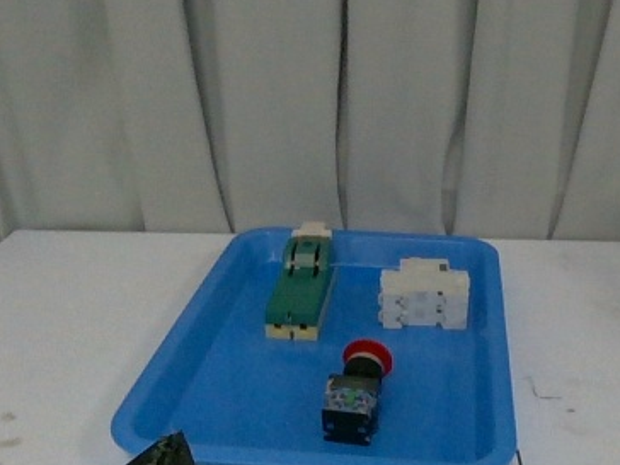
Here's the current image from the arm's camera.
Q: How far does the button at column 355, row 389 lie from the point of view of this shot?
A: approximately 18.3 inches
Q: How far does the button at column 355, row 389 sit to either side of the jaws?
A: 1.4 inches to the left
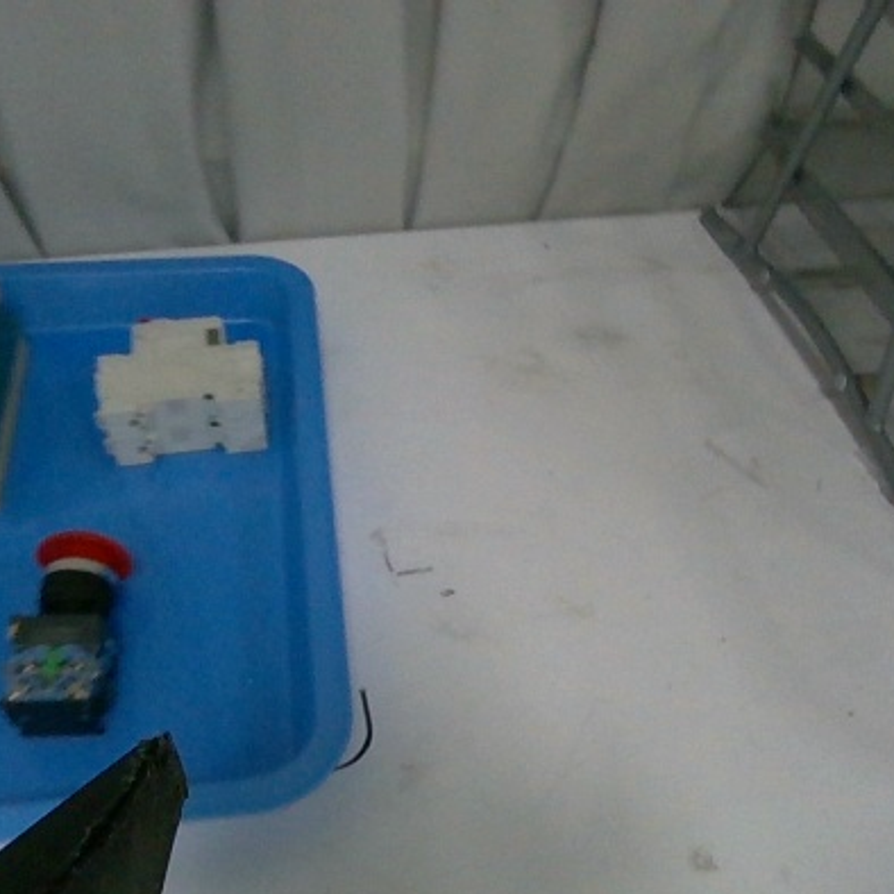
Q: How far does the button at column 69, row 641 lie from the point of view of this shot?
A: approximately 13.4 inches
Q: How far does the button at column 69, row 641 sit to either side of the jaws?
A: 6.0 inches to the left
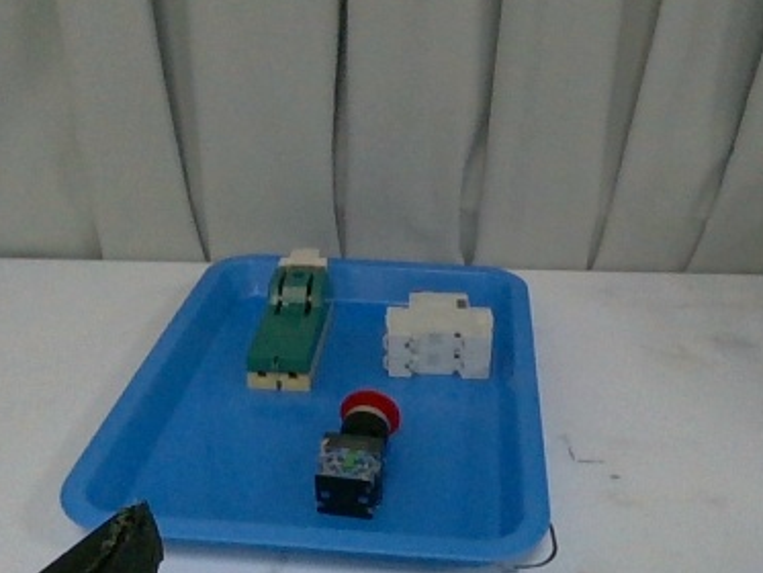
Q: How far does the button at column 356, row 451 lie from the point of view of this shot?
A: approximately 18.3 inches
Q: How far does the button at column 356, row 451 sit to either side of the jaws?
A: 1.3 inches to the left
